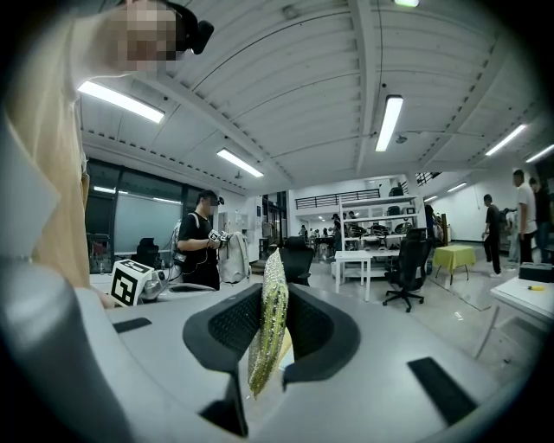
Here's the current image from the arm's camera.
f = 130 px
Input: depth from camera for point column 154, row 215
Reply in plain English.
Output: The picture puts point column 154, row 215 at a depth of 2.75 m.
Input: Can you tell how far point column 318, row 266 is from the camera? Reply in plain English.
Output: Point column 318, row 266 is at a depth of 3.83 m.
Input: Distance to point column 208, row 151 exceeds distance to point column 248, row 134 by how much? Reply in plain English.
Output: Subtracting the depth of point column 248, row 134 from that of point column 208, row 151 gives 0.43 m.
